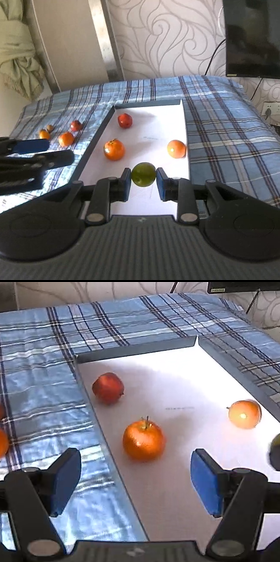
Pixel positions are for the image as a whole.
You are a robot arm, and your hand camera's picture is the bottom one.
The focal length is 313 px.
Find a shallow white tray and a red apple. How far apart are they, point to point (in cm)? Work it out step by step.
Shallow white tray: at (179, 392), depth ≈ 37.3 cm
Red apple: at (108, 388), depth ≈ 35.0 cm
Gap across the image ≈ 8.3 cm
Depth gap = 37.3 − 35.0 = 2.3 cm
Total distance = √(gap across the image² + depth gap²) = √(8.3² + 2.3²) = 8.6 cm
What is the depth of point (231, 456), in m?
0.290
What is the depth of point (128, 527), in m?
0.227
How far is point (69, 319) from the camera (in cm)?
53.3
